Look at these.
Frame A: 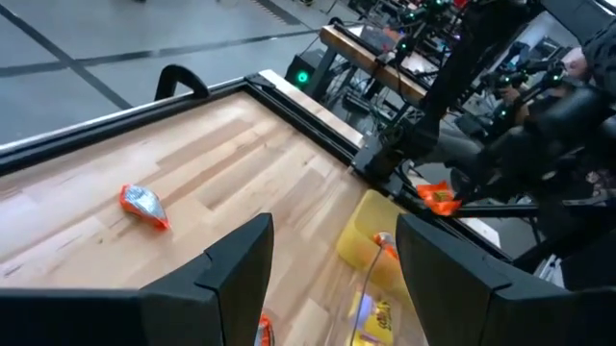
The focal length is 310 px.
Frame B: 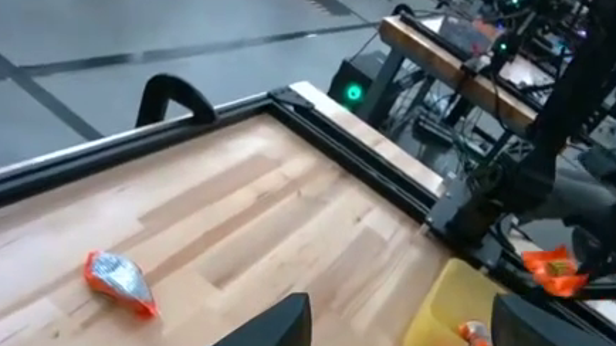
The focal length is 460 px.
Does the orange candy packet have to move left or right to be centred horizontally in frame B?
right
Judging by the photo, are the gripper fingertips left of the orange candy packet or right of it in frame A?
right
